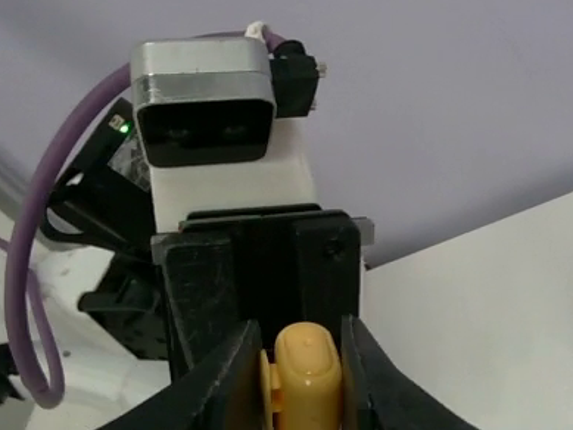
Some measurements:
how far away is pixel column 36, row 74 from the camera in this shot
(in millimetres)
610 millimetres
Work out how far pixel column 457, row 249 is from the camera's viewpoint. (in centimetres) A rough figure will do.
66 centimetres
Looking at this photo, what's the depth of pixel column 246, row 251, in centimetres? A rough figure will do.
20 centimetres
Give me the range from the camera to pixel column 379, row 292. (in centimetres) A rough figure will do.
69 centimetres
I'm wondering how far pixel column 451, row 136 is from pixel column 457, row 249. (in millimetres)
131 millimetres
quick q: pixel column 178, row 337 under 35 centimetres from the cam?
Yes
